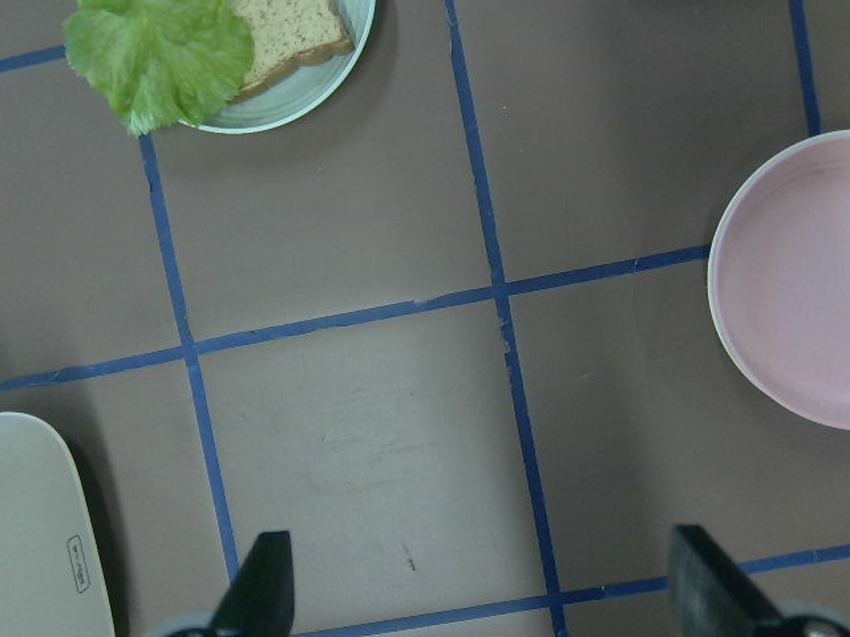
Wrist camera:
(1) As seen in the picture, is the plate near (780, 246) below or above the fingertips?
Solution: above
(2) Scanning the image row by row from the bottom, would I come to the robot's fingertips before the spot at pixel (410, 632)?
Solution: no
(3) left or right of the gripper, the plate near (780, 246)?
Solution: right
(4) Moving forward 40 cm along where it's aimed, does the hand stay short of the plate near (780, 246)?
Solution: no
